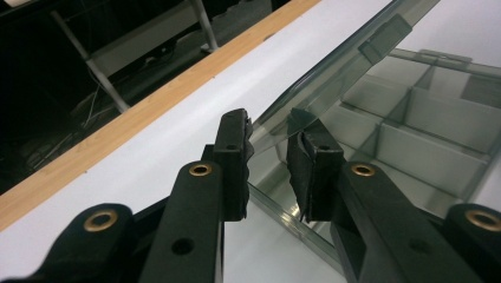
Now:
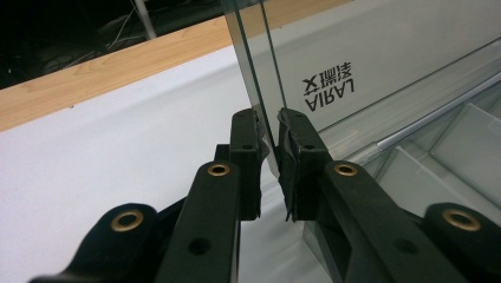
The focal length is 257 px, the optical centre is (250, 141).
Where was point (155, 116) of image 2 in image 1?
[145, 159]
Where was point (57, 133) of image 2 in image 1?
[82, 191]
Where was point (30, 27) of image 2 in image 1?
[6, 130]
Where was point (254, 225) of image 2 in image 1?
hidden
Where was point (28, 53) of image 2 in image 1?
[9, 153]
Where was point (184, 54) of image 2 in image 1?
[154, 114]
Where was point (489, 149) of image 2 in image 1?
[330, 116]
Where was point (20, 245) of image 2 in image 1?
hidden
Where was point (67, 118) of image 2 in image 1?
[85, 179]
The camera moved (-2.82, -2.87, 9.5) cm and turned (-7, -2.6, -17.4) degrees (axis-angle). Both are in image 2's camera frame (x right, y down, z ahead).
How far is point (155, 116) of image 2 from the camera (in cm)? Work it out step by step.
In image 1: (145, 159)
Lens distortion: small
Without the rotation = (145, 159) rotated by (7, 2.6, 17.4) degrees = (162, 98)
Parallax in y = 98 - 116 = -18 px
Pixels from centre = 98 - 141 = -43 px
Depth = (focal length * move down - pixels from centre * move ahead) / parallax = (257 * (-2.87) - (-43) * 9.5) / (-18) = (-737.59 - (-408.5)) / (-18) = -329.09 / (-18) = 18.3 cm
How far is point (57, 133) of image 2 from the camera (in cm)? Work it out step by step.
In image 1: (82, 191)
Lens distortion: small
Without the rotation = (82, 191) rotated by (7, 2.6, 17.4) degrees = (96, 110)
Parallax in x = 96 - 57 = 39 px
Pixels from centre = 96 - 250 = -154 px
Depth = (focal length * move right - pixels from centre * move ahead) / parallax = (257 * (-2.82) - (-154) * 9.5) / 39 = (-724.74 - (-1463)) / 39 = 738.26 / 39 = 18.9 cm
